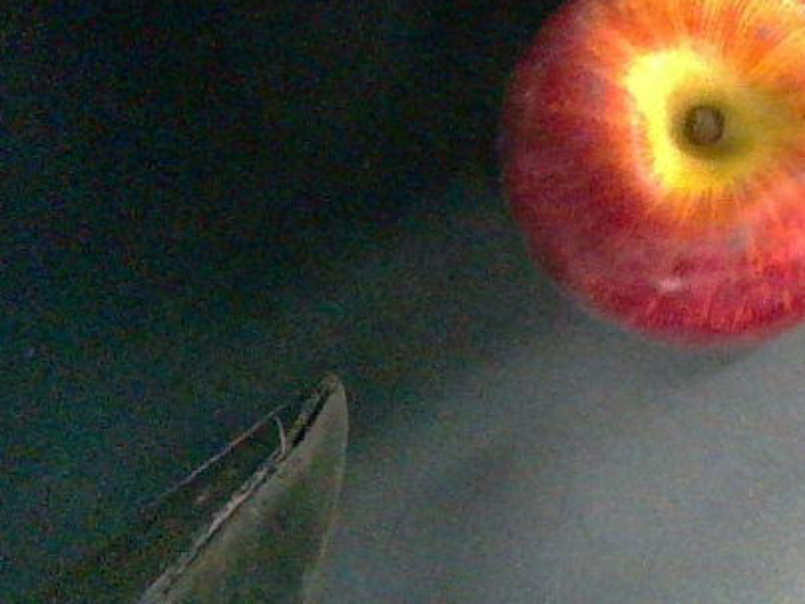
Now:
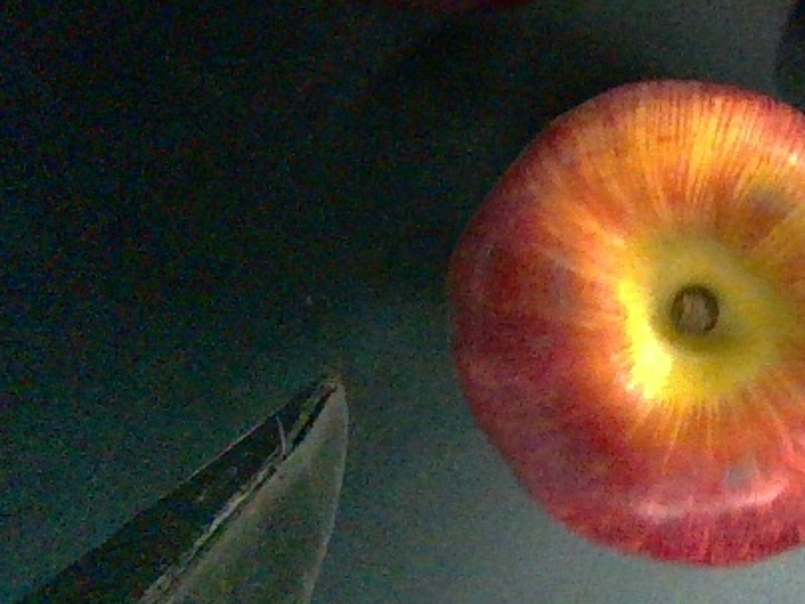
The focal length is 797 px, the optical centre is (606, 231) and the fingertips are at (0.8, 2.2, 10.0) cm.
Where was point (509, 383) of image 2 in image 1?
[550, 172]
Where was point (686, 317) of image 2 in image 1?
[698, 128]
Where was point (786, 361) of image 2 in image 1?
[777, 157]
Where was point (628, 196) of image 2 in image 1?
[654, 23]
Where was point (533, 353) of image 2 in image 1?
[572, 146]
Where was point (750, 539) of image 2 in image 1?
[744, 300]
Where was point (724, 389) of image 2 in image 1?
[727, 179]
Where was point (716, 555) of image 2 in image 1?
[715, 316]
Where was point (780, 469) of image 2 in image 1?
[770, 242]
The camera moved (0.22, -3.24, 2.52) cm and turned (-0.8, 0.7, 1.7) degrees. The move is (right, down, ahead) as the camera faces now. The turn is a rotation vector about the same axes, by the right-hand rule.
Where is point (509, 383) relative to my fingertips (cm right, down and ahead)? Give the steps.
Match in image 1: (550, 172)
Lens distortion: small
Corrected for the turn = (550, 172) rotated by (0.8, -0.7, -1.7) degrees = (538, 163)
Parallax in y = 163 - 383 = -220 px
Pixels from centre = 163 - 231 = -68 px
Depth = (focal length * move down - pixels from centre * move ahead) / parallax = (797 * (-3.24) - (-68) * 2.52) / (-220) = (-2582.28 - (-171.36)) / (-220) = -2410.92 / (-220) = 11.0 cm
Right of the camera = (x - centre x) * depth / focal length = (509 - 606) * 11.0 / 797 = -1.3 cm
Down from the camera = (y - centre y) * depth / focal length = (383 - 231) * 11.0 / 797 = 2.1 cm
Offset = (right, down, depth) - fingertips = (-1.3, 2.1, 11.0) - (0.8, 2.2, 10.0) = (-2.1, -0.1, 1.0) cm
Between the fingers? maybe
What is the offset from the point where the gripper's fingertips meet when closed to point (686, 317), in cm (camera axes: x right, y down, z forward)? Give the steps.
Match in image 1: (698, 128)
Lens distortion: small
Corrected for the turn = (698, 128) rotated by (0.8, -0.7, -1.7) degrees = (685, 114)
Parallax in y = 114 - 317 = -203 px
Pixels from centre = 114 - 231 = -117 px
Depth = (focal length * move down - pixels from centre * move ahead) / parallax = (797 * (-3.24) - (-117) * 2.52) / (-203) = (-2582.28 - (-294.84)) / (-203) = -2287.44 / (-203) = 11.3 cm
Right of the camera = (x - centre x) * depth / focal length = (686 - 606) * 11.3 / 797 = 1.1 cm
Down from the camera = (y - centre y) * depth / focal length = (317 - 231) * 11.3 / 797 = 1.2 cm
Offset = (right, down, depth) - fingertips = (1.1, 1.2, 11.3) - (0.8, 2.2, 10.0) = (0.3, -1.0, 1.3) cm
Between the fingers? no
